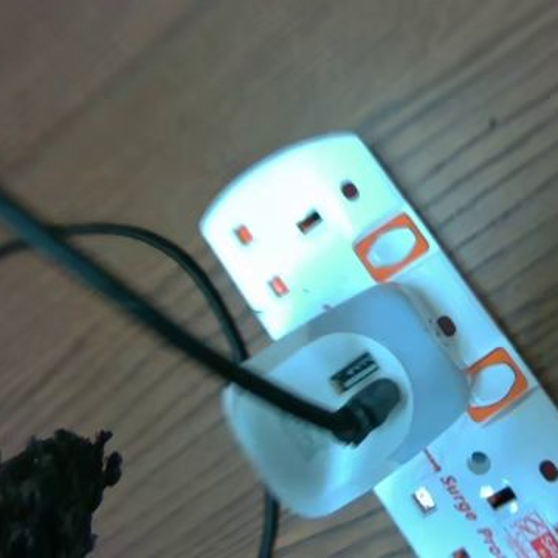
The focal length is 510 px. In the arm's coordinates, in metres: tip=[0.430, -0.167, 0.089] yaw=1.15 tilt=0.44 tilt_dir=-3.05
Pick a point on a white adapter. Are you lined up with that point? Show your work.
White adapter: at (320, 427)
Going straight down, the gripper lands at: (360, 436)
Gap right in the image ≈ -0.006 m
Gap up in the image ≈ 0.005 m
Image right, in the arm's axes = (cos(yaw), sin(yaw)) = (cos(1.15), sin(1.15)) = (0.408, 0.913)
Image up, in the arm's axes = (-sin(yaw), cos(yaw)) = (-0.913, 0.408)
Move = gap right × image right + gap up × image up = -0.006 × (0.408, 0.913) + 0.005 × (-0.913, 0.408) = (-0.007, -0.003) m
Goal = tip + move = (0.430, -0.167) + (-0.007, -0.003) = (0.423, -0.170) m
Distance to move = √((-0.007)² + (-0.003)²) = 0.008 m
Lined up (within 0.02 m)? 0.008 < 0.02, so yes
